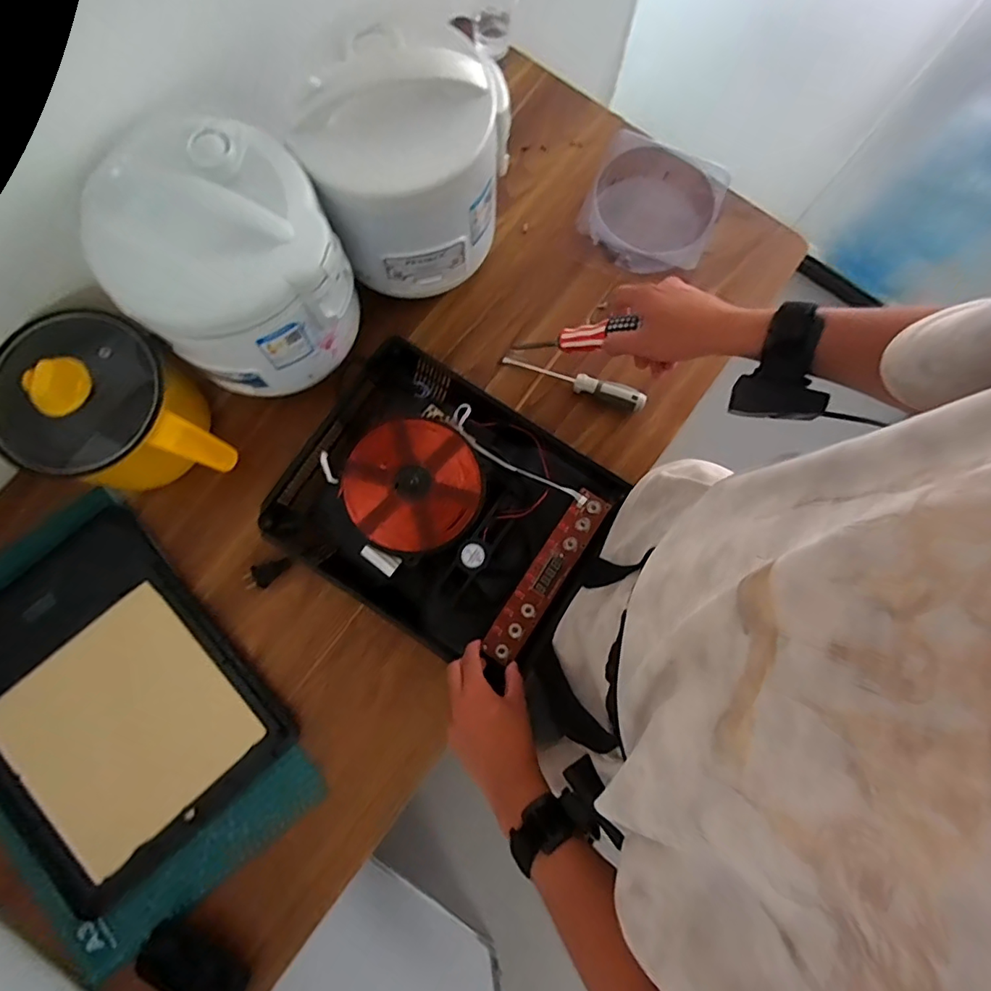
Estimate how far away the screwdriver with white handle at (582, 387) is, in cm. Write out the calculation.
Endpoints: (504, 356), (646, 404)
Real size ≈ 18.5 cm
Apparent size = sqrt((646 - 504)^2 + (404 - 356)^2) = 150 px
Focal length ≈ 530 px
Depth = focal length * real size / apparent size = 530 * 18.5 / 150 = 65.4 cm
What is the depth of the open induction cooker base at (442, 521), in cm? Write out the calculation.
Endpoints: (313, 434), (570, 598)
Real size ≈ 34.6 cm
Apparent size = sqrt((570 - 313)^2 + (598 - 434)^2) = 305 px
Depth = focal length * real size / apparent size = 530 * 34.6 / 305 = 60.1 cm
